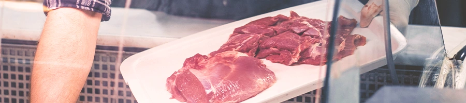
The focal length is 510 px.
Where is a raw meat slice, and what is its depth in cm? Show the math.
Pixel: (340, 53)
Opposite edges: (298, 62), (365, 39)
Size in pixels = sqrt((365 - 298)**2 + (62 - 39)**2) = 71 px
Actual size ~ 13.0 cm
Distance from the camera = focal length * actual size / size in pixels = 510 * 13.0 / 71 = 93.4 cm
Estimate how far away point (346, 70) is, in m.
0.92
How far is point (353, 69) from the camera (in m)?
0.93
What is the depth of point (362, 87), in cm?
92.4
